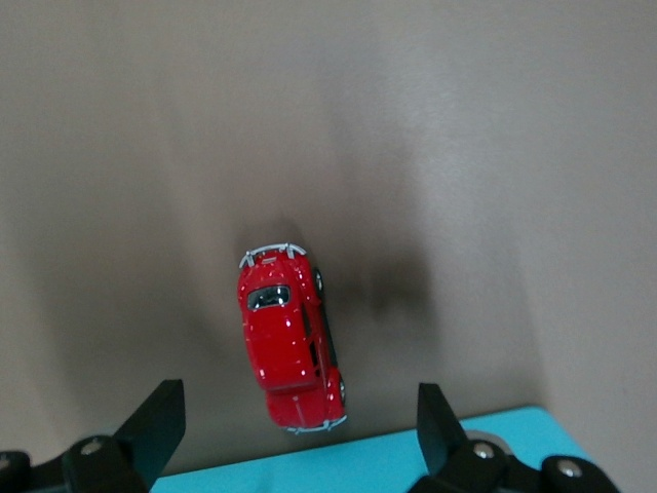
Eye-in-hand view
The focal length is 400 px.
Query: Check which of the spot at (5, 298) and the toy at pixel (291, 339) is farther from the camera.
Result: The spot at (5, 298).
Query: More than 0.1 m between the camera and the spot at (131, 295)?
Result: Yep.
Query: Guess how far the spot at (219, 397) is from the lens.
Result: Approximately 0.262 m.
Query: how far the spot at (196, 216) from the toy at pixel (291, 339)
Result: Approximately 0.099 m.
Query: what is distance of the spot at (8, 333) to the camera
Result: Approximately 0.273 m.
Query: The spot at (345, 294) is how far from the spot at (5, 298)?
Result: Approximately 0.233 m.
Query: Find the distance between the spot at (8, 333) and the spot at (131, 295).
Result: Approximately 0.100 m.
